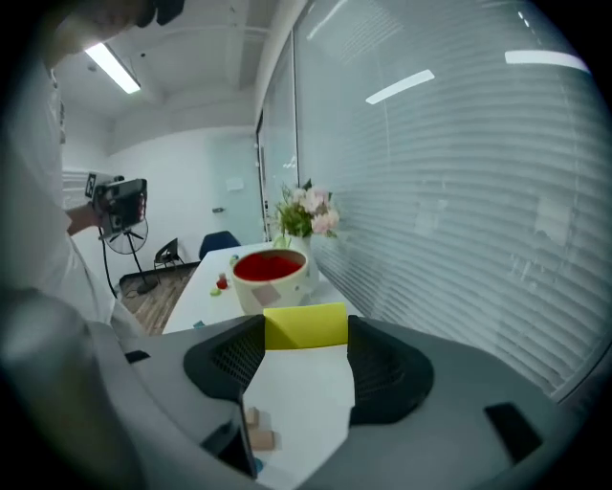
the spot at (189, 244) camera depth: 2.23 m
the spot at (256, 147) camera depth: 2.21 m
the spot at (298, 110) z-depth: 0.63 m
